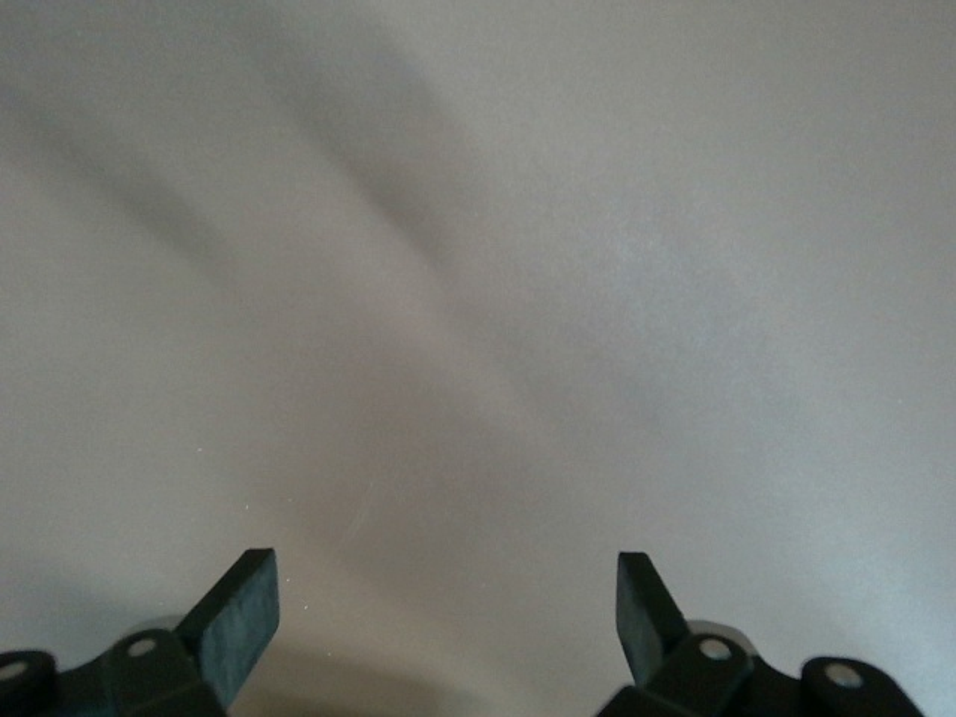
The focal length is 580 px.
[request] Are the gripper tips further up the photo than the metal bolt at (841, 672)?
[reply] yes
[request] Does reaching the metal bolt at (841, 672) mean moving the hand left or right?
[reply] right
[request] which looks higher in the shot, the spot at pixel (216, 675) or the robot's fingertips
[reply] the robot's fingertips
